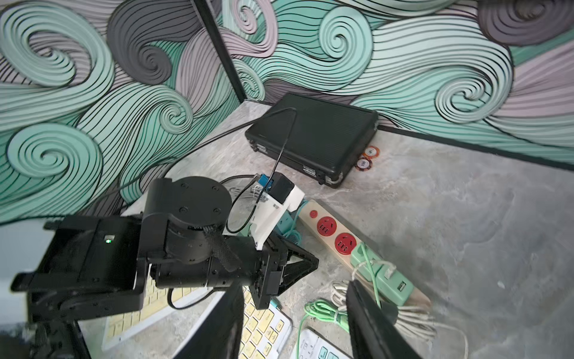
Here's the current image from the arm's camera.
How far is the surface at [337, 134] from where the picture was taken?
(A) 40.3 inches
(B) 18.6 inches
-> (B)
How far away from the viewer does the surface at [227, 210] sit?
(A) 15.1 inches
(B) 7.6 inches
(C) 30.1 inches
-> (B)
Where along the depth axis is the surface at [501, 156], counting from the camera?
(A) 16.9 inches
(B) 9.1 inches
(C) 31.6 inches
-> (A)
camera distance: the surface at [291, 192] less than the surface at [230, 320]?
(A) No
(B) Yes
-> (A)
